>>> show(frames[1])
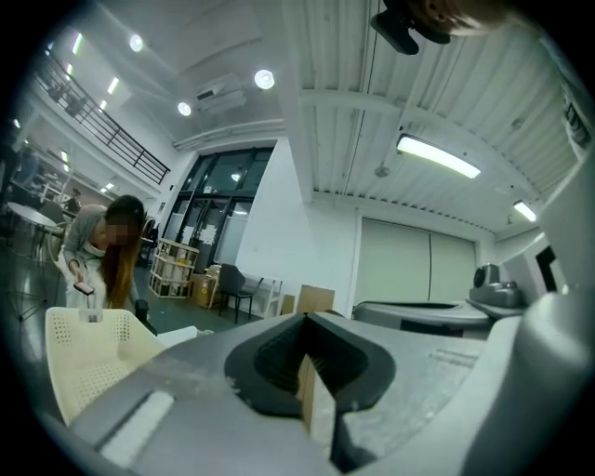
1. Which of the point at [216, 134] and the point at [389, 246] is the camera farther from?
the point at [216, 134]
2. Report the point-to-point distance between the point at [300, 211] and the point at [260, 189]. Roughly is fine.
1.1 metres
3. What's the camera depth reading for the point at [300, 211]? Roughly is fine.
2.8 metres
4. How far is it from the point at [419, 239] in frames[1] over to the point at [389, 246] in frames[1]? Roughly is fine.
0.8 metres
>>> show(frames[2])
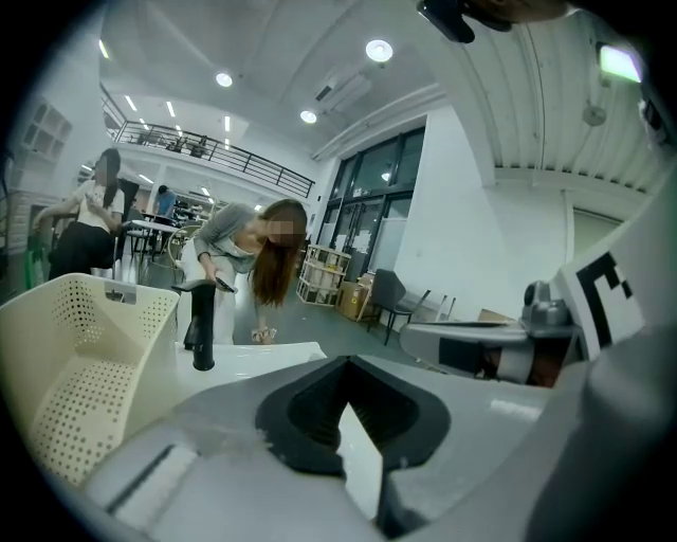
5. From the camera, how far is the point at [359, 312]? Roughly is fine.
2.2 metres
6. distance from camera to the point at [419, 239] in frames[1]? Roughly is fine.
2.6 metres
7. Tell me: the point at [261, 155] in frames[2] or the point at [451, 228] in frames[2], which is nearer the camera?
the point at [451, 228] in frames[2]
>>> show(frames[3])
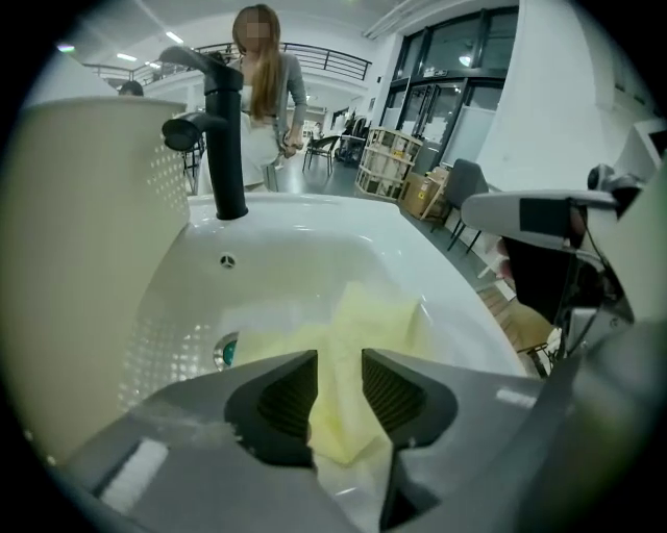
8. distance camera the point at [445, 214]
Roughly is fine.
1.8 metres
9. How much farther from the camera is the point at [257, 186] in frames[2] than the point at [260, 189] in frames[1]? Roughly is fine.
1.6 metres
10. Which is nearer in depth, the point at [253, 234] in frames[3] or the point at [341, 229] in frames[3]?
the point at [253, 234] in frames[3]
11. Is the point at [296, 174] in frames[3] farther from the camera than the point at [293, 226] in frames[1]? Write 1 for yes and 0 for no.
0
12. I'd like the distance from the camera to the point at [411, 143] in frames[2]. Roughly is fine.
3.1 metres
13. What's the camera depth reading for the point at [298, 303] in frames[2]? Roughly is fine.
2.3 metres
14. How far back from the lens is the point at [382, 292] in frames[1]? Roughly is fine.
2.4 metres
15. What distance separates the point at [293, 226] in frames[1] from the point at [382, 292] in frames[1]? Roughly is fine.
2.2 metres
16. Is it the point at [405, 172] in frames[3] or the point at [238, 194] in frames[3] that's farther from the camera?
the point at [405, 172] in frames[3]
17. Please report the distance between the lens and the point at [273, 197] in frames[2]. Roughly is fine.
5.1 metres
